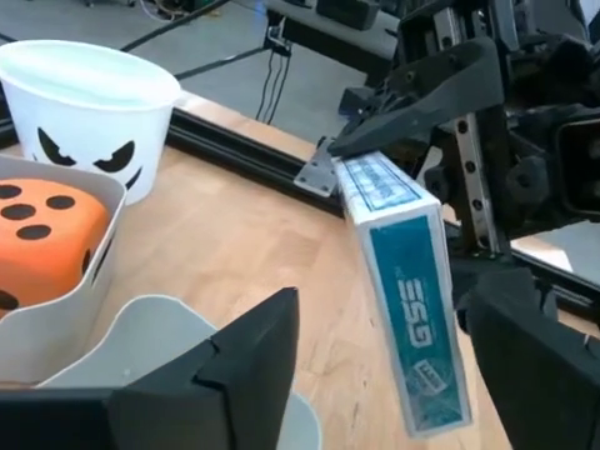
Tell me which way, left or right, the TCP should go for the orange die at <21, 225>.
Pretty sure it's left.
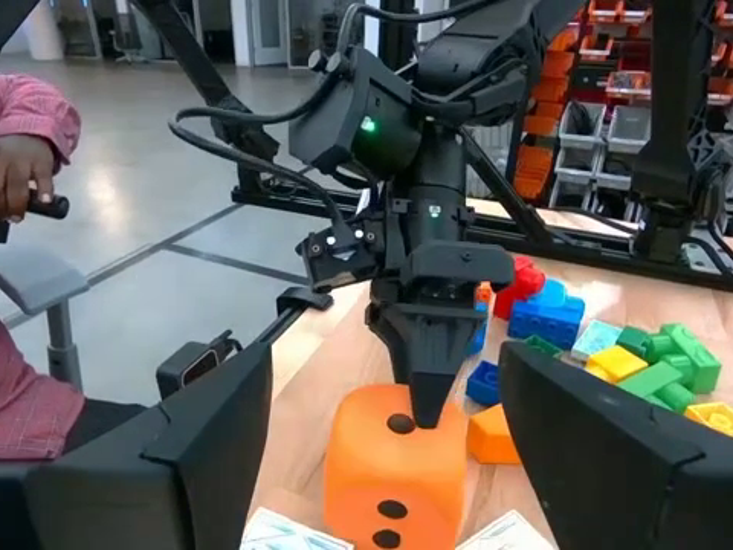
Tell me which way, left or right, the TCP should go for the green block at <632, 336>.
Pretty sure it's right.
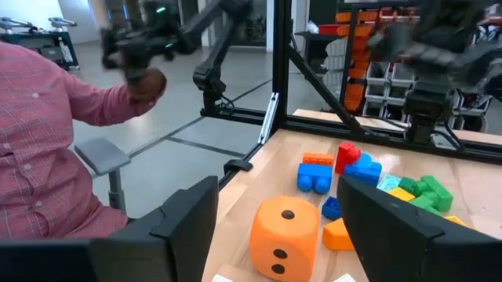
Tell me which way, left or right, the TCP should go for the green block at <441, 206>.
Pretty sure it's right.
